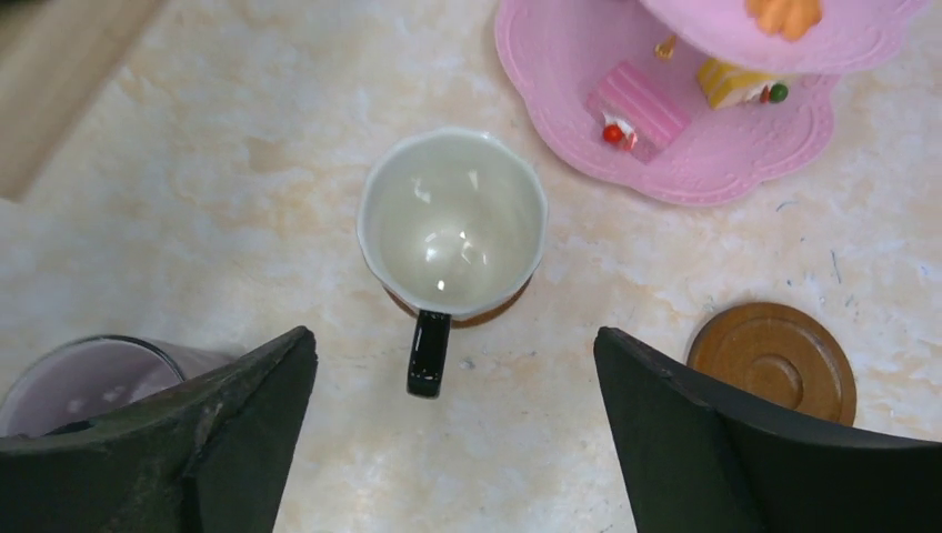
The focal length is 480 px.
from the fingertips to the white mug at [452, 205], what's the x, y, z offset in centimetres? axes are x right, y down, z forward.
-0.6, -5.4, 10.3

